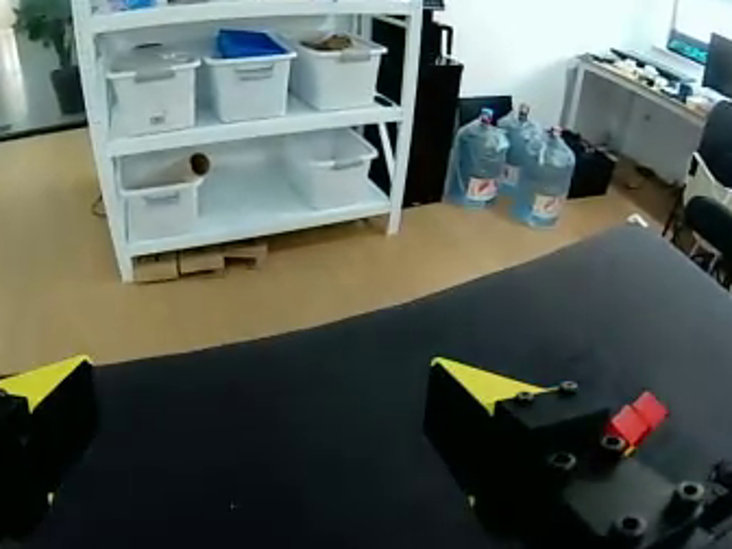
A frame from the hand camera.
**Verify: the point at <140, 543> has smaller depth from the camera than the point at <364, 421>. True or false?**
true

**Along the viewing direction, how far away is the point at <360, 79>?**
1.50 m

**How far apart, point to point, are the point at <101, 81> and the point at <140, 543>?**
1.28 m

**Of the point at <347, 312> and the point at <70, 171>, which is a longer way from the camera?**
the point at <70, 171>

